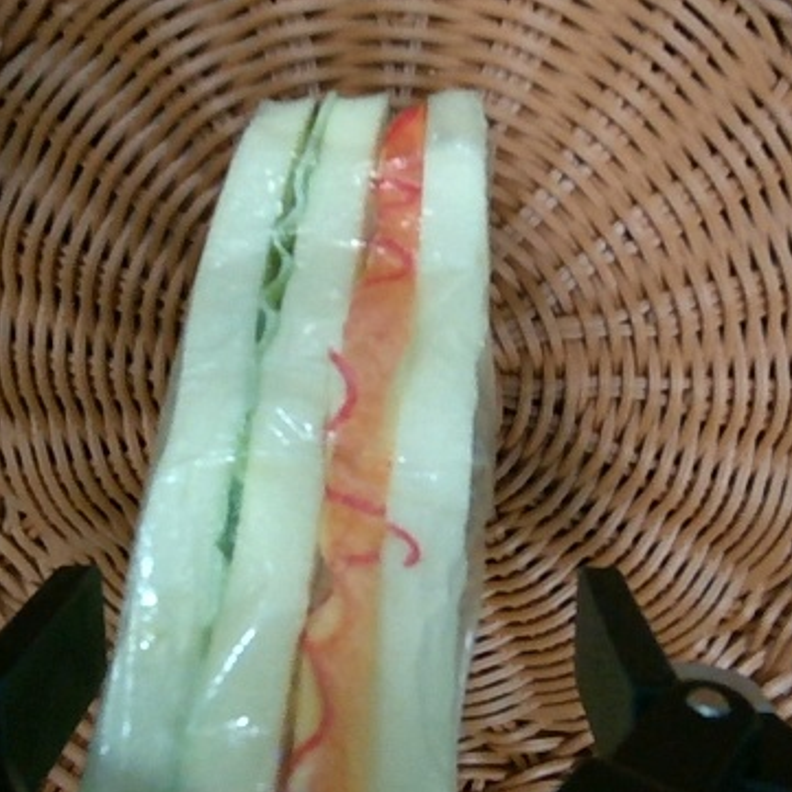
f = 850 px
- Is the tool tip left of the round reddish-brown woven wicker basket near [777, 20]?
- yep
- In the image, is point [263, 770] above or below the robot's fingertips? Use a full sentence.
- Point [263, 770] appears below the robot's fingertips in the image.
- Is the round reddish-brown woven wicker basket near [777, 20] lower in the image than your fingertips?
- Nope.
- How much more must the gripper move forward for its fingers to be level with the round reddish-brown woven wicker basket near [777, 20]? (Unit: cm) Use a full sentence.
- The forward offset of the round reddish-brown woven wicker basket near [777, 20] from the gripper's fingertips along the tool axis is 3 cm.
